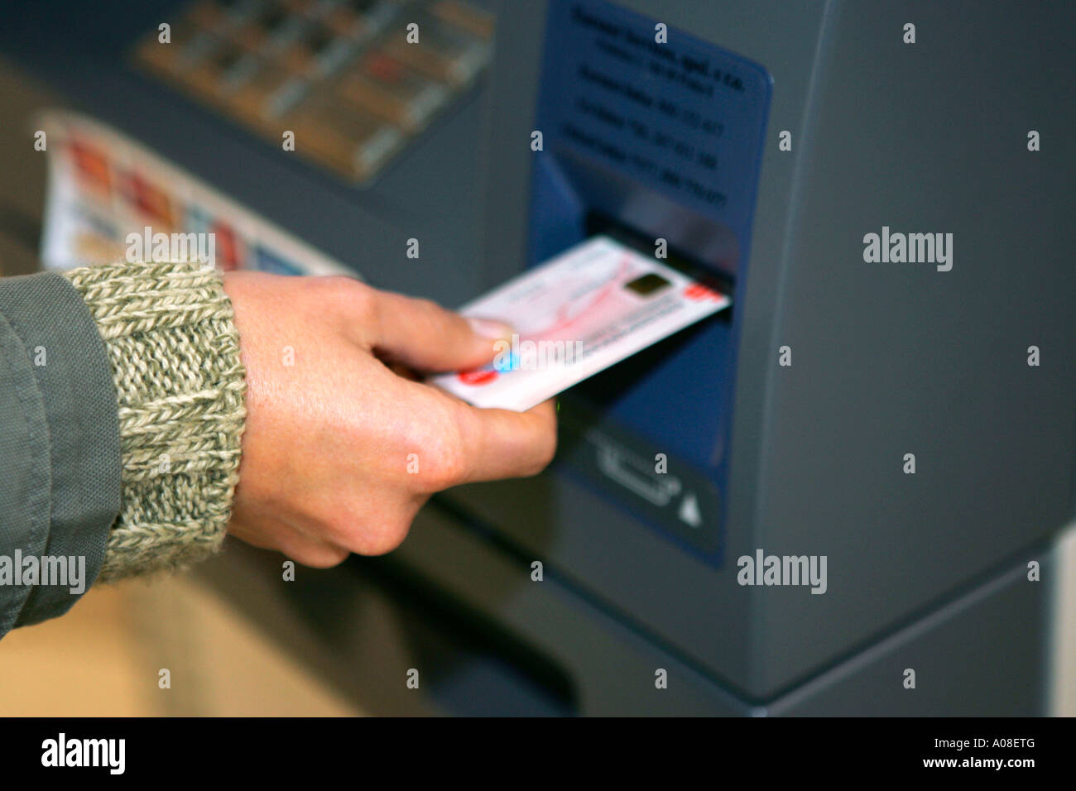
1. How far does the knitted sweater cuff at 170,409 extend at its longest in mm? Tell me briefly.
Around 79 mm, longest side.
2. what is distance of the knitted sweater cuff at 170,409 to the camera
(Unit: mm) Tell me briefly.
About 473 mm from the camera.
3. What is the distance between the camera and the credit card at 577,322 in mm? Tell me briefly.
Depth: 511 mm.
